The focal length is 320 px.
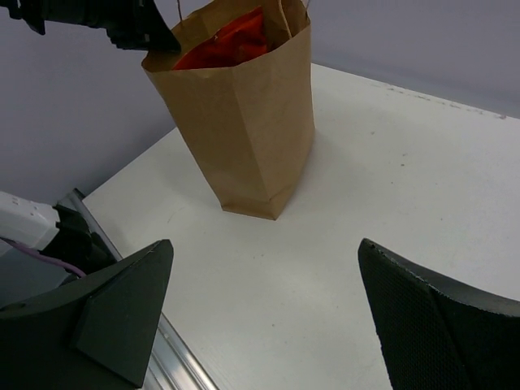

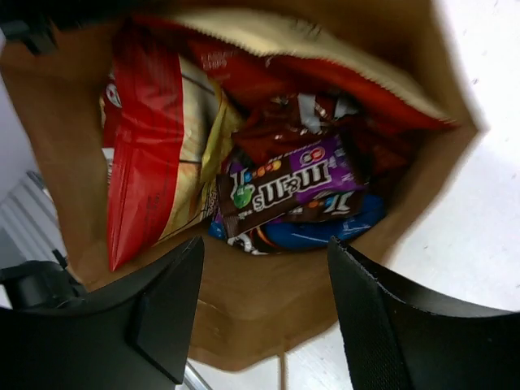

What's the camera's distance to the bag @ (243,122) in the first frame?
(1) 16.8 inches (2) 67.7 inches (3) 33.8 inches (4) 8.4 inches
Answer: (1)
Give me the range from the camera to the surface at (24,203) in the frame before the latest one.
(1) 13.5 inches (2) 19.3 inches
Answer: (2)
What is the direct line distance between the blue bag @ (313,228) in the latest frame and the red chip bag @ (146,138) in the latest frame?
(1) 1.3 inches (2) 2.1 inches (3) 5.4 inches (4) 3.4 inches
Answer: (3)
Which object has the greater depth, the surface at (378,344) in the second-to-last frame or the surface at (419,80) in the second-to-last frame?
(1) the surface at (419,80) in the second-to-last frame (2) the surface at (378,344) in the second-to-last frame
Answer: (1)
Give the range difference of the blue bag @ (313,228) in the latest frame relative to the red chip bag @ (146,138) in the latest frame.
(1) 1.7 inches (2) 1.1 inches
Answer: (1)
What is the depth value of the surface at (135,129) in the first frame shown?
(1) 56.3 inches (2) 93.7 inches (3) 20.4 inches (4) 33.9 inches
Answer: (4)
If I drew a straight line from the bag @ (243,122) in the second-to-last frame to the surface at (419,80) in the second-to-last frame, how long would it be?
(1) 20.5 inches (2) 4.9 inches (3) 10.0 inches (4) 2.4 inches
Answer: (1)
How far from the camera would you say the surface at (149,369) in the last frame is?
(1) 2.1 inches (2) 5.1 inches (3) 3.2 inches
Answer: (3)
